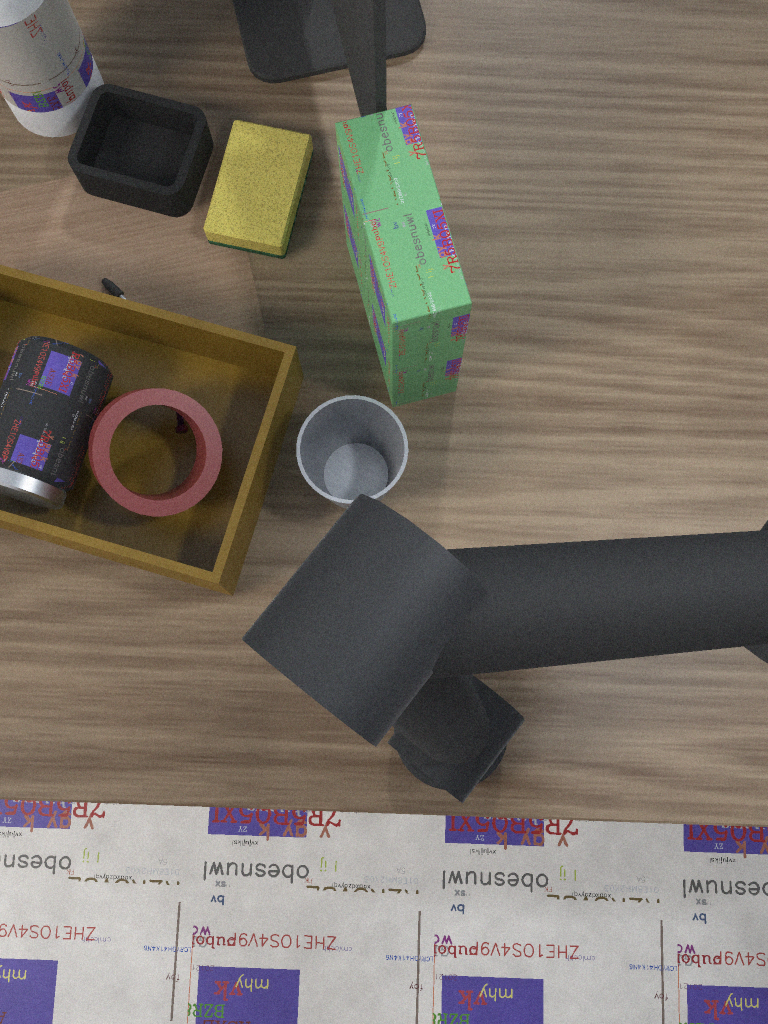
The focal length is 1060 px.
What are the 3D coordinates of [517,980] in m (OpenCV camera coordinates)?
(0.181, 0.636, 1.440)

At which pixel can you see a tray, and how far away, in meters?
(141, 150), 0.967 meters

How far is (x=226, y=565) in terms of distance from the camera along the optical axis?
823 mm

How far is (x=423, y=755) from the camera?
731 mm

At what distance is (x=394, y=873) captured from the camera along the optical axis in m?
1.47

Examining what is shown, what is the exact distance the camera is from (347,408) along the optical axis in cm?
84.6

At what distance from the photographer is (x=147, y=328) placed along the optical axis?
2.937ft

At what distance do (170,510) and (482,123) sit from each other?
0.46 meters

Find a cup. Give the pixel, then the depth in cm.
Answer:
(352, 449), 90.8 cm

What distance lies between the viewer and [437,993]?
143.8 centimetres

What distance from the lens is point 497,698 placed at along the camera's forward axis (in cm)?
73.8

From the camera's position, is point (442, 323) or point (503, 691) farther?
point (503, 691)

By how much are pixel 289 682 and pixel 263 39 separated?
1.932 ft

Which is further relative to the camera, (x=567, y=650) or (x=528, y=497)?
(x=528, y=497)

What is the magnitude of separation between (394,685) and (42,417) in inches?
20.98

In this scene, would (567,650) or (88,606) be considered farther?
(88,606)

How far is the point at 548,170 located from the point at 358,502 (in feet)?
2.12

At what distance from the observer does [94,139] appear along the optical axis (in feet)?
3.12

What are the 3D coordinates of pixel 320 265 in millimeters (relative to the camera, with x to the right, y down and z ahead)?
(-57, -220, 947)
